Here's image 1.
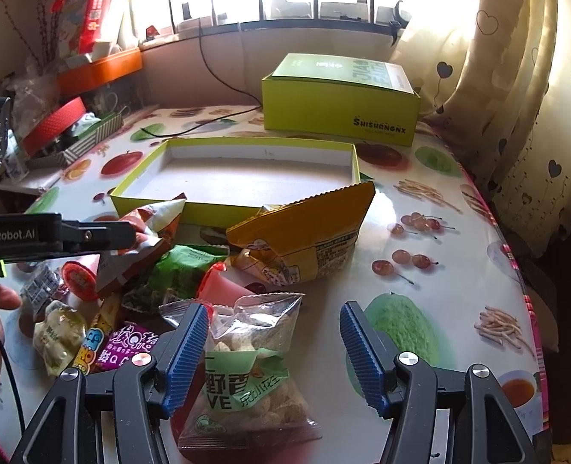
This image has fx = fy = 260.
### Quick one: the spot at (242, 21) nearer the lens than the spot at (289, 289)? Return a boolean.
false

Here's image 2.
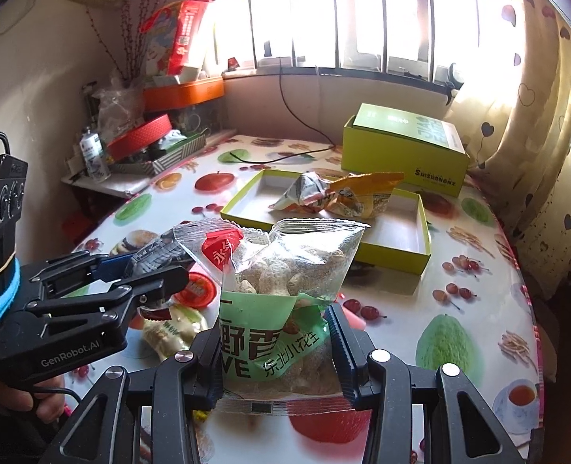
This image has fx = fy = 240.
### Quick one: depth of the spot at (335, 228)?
0.099 m

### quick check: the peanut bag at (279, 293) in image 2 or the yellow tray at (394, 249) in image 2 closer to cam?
the peanut bag

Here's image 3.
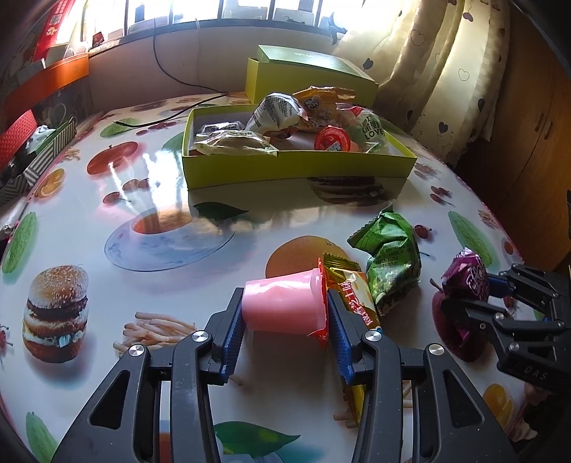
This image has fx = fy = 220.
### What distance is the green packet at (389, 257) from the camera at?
0.124 m

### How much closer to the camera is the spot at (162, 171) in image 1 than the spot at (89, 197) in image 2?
0.492 m

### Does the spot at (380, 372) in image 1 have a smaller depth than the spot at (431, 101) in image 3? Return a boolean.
true

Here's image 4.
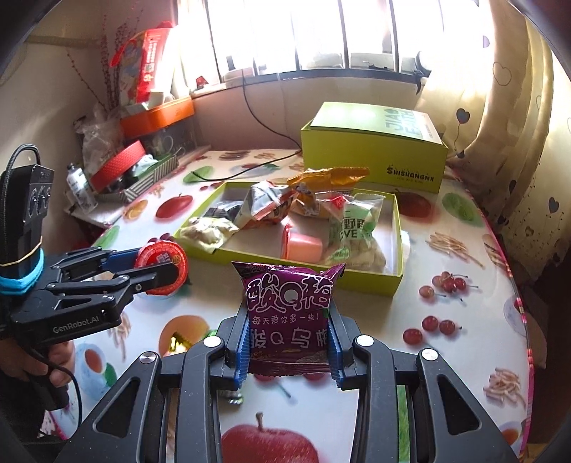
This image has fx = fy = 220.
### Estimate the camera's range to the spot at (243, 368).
0.072 m

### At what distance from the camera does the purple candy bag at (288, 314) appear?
0.091 m

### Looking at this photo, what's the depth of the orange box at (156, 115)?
0.516 m

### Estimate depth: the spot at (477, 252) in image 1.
0.230 m

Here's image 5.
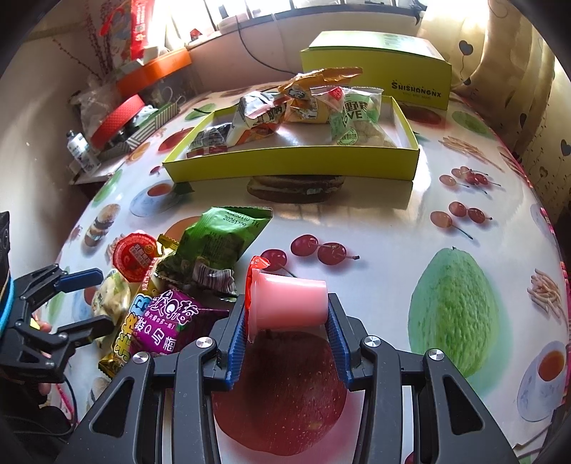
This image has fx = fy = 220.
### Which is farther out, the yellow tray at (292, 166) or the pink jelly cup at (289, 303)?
the yellow tray

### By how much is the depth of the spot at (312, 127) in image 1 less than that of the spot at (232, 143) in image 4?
0.274 m

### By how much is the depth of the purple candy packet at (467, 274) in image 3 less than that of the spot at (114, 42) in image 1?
0.360 m

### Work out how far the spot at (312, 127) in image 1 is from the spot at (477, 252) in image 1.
0.336 m

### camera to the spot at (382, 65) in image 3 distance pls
0.500 m

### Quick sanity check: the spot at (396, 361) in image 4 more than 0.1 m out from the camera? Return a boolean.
false

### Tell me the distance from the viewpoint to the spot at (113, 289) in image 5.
0.150 m

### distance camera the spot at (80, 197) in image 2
0.848 m

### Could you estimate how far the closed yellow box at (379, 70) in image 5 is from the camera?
0.262 m

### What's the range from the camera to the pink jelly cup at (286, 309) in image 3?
0.095 m

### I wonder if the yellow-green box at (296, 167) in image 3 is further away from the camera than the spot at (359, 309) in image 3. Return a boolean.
true

